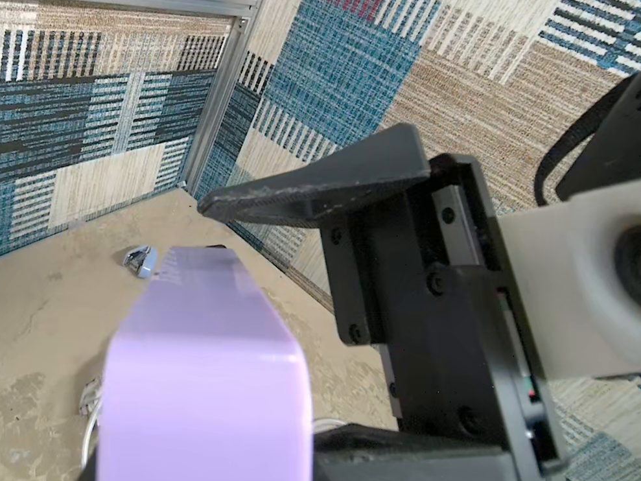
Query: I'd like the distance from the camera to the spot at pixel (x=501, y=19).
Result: 0.653 m.
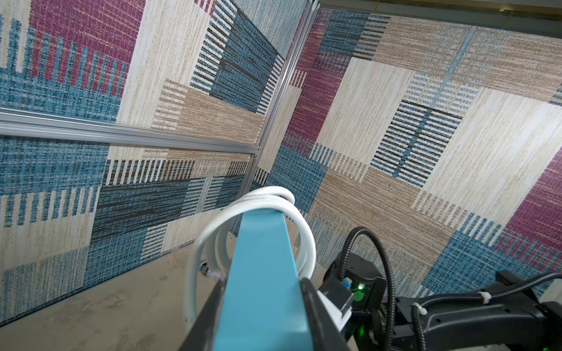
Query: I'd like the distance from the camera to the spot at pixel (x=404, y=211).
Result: 0.708 m.
